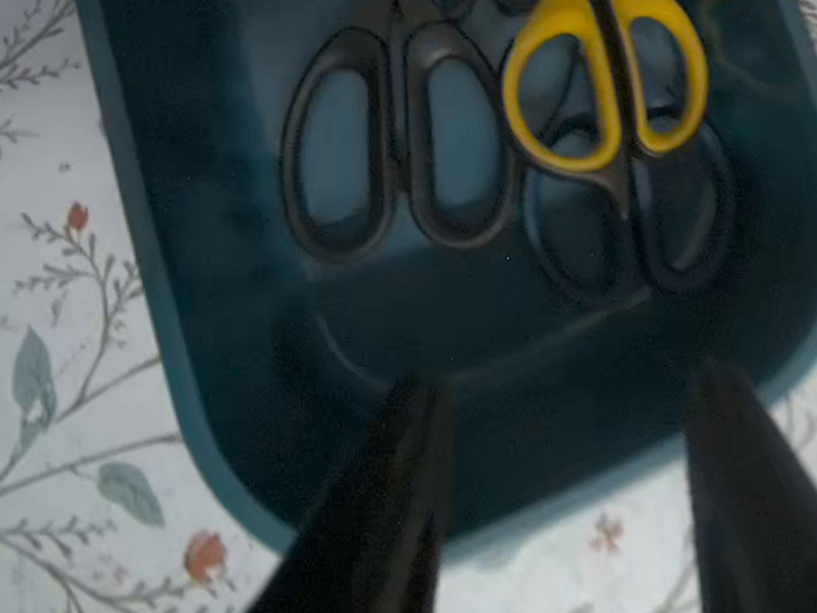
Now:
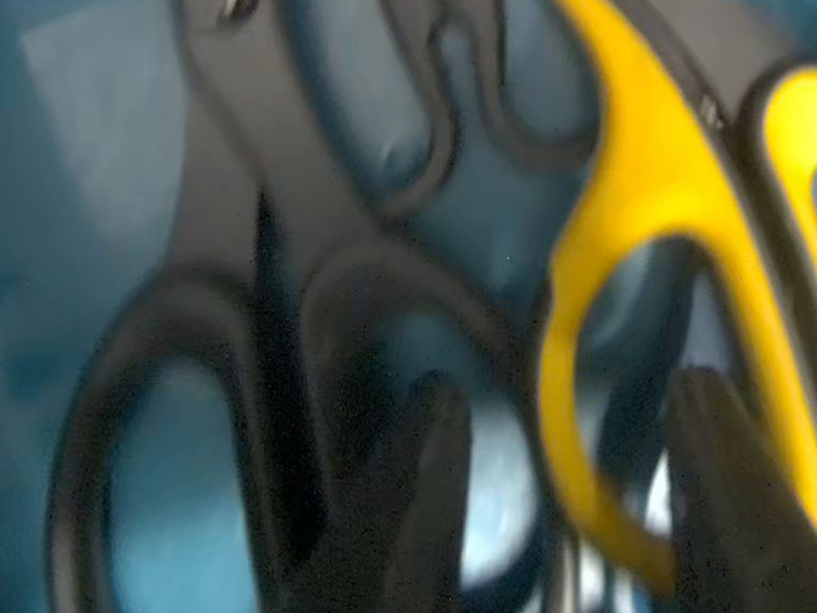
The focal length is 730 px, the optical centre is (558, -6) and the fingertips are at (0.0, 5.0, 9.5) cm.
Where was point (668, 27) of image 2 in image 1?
out of view
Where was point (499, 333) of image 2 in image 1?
[488, 71]
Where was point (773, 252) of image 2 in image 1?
[609, 48]
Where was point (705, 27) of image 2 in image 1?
out of view
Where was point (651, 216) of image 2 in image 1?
[560, 24]
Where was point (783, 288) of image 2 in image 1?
[612, 63]
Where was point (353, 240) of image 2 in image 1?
[431, 23]
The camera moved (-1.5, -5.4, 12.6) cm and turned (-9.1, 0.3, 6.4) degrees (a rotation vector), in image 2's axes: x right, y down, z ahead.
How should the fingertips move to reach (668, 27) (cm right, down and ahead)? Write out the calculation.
In image 1: out of view, so can't triangulate
Estimated depth: about 9.2 cm
Right of the camera = (x - centre x) * depth / focal length = (668 - 558) * 9.2 / 730 = 1.4 cm
Down from the camera = (y - centre y) * depth / focal length = (27 - (-6)) * 9.2 / 730 = 0.4 cm
Offset = (right, down, depth) - fingertips = (1.4, 0.4, 9.2) - (0.0, 5.0, 9.5) = (1.4, -4.6, -0.3) cm
Would closing now pinch that exact spot? no
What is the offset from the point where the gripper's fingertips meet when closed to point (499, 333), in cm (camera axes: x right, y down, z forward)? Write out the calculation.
In image 1: (488, 71)
Lens distortion: small
With the camera's turn undone = (488, 71) rotated by (9.1, -0.3, -6.4) degrees = (487, -38)
Disparity in y = -38 - 333 = -371 px
Pixels from centre = -38 - (-6) = -32 px
Depth = (focal length * move down - pixels from centre * move ahead) / disparity = (730 * (-5.4) - (-32) * 12.6) / (-371) = (-3942 - (-403.2)) / (-371) = -3538.8 / (-371) = 9.5 cm
Right of the camera: about -0.8 cm
Down from the camera: about 4.2 cm
Offset = (right, down, depth) - fingertips = (-0.8, 4.2, 9.5) - (0.0, 5.0, 9.5) = (-0.8, -0.8, 0.0) cm
Would closing now pinch that exact spot? yes
